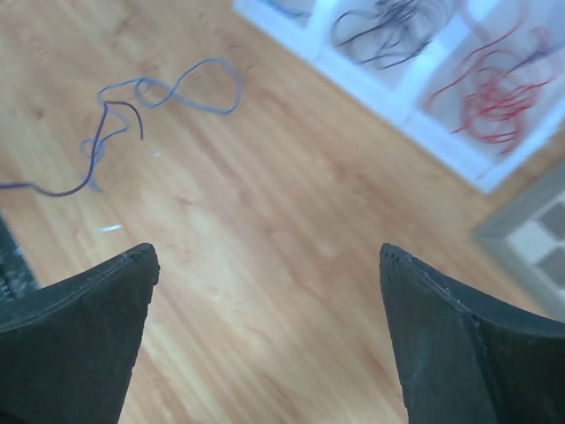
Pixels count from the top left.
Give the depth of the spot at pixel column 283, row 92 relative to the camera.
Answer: Around 45.8 cm.
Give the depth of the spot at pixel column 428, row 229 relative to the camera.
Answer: Around 39.2 cm.
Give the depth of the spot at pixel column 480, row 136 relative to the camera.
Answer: Around 39.8 cm.
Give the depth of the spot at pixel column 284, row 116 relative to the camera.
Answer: Around 45.0 cm.
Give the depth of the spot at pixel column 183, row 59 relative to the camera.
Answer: Around 49.5 cm.
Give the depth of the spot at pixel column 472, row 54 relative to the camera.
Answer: Around 40.9 cm.
